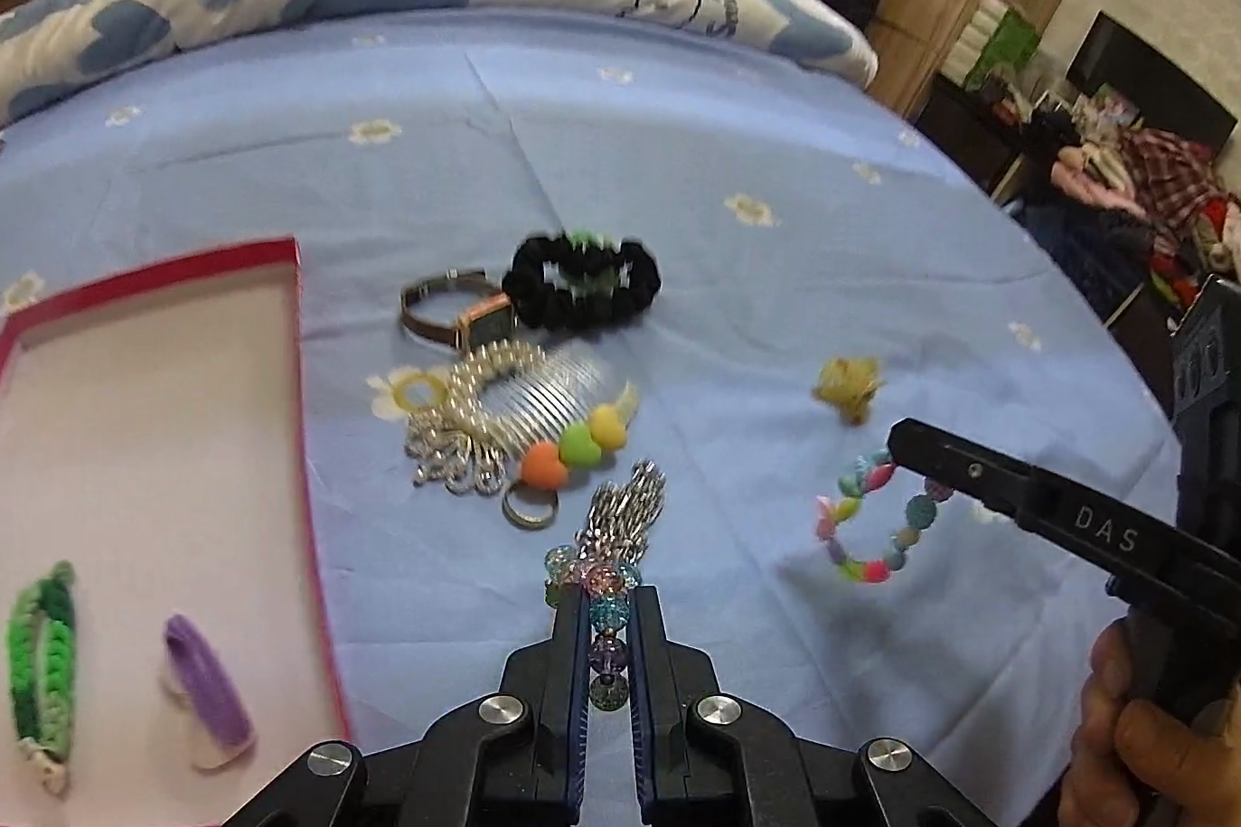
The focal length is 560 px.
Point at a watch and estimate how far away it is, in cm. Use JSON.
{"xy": [487, 321], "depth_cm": 26.9}
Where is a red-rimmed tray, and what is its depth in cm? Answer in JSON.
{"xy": [131, 439], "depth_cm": 19.3}
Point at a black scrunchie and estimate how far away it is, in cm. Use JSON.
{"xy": [542, 305], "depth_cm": 27.5}
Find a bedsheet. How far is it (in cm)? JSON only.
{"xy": [809, 230], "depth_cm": 44.4}
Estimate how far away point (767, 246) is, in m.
0.406
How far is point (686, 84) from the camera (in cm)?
61.4
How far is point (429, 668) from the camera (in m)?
0.179
